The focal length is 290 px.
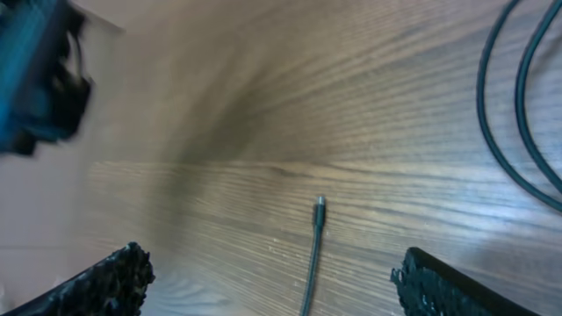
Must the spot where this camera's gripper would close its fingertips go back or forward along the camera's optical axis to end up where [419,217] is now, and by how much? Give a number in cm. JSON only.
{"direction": "forward", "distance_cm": 12.1}

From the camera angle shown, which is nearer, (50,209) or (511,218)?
(511,218)

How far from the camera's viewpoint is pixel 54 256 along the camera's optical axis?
2.347ft

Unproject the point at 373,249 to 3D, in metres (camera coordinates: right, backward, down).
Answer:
(0.078, -0.234, 0.077)

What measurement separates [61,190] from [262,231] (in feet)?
2.29

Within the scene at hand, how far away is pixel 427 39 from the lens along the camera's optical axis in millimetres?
237

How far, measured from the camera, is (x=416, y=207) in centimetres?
21.8

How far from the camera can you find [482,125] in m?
0.20

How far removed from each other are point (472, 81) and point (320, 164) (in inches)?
5.60

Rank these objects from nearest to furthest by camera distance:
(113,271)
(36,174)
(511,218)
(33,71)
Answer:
(113,271)
(511,218)
(33,71)
(36,174)

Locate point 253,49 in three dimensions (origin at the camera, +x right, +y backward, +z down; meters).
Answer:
(-0.034, -0.392, -0.148)

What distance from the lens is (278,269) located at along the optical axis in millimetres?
293

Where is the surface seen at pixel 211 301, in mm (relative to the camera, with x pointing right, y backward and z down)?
(-84, -353, 181)

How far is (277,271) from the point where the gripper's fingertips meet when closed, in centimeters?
21.7

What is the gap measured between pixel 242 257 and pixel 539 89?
30.3 centimetres

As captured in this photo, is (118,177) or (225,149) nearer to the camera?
(225,149)

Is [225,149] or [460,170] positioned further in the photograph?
[225,149]

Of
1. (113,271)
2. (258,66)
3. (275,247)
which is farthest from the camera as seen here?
(258,66)

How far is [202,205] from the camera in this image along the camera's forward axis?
0.40 m

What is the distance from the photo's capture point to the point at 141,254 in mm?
89

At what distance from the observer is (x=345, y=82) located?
0.28 meters

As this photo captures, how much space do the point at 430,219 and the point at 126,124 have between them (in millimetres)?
656

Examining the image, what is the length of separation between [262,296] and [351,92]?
229 mm

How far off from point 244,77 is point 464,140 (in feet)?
0.92

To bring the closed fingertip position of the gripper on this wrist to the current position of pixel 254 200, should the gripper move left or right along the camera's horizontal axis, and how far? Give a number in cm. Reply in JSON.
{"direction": "left", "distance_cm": 2.8}

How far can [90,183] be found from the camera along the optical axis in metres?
0.76

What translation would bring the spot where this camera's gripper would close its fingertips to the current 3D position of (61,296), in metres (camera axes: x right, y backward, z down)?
(-0.045, 0.036, -0.006)
